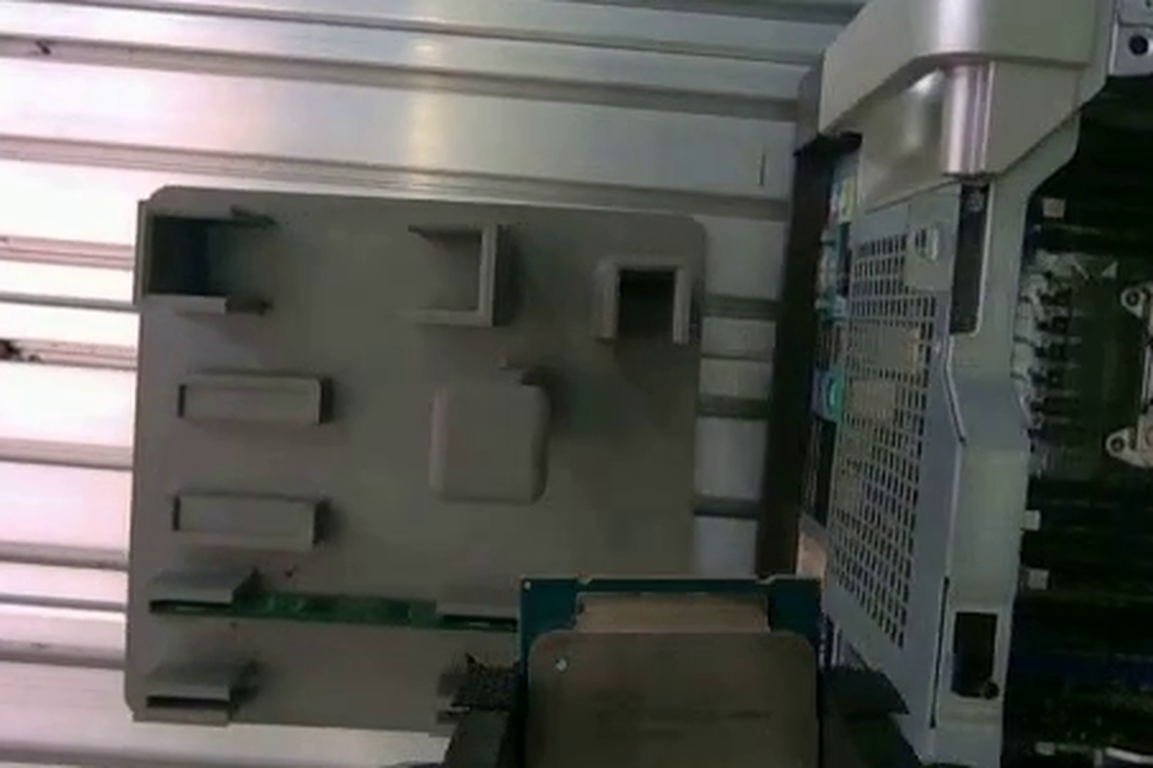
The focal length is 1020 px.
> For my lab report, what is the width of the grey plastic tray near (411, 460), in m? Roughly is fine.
Around 0.22 metres.
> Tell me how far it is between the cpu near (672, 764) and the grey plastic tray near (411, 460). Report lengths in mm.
Around 259 millimetres.
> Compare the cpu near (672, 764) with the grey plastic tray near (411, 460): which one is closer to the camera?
The cpu.
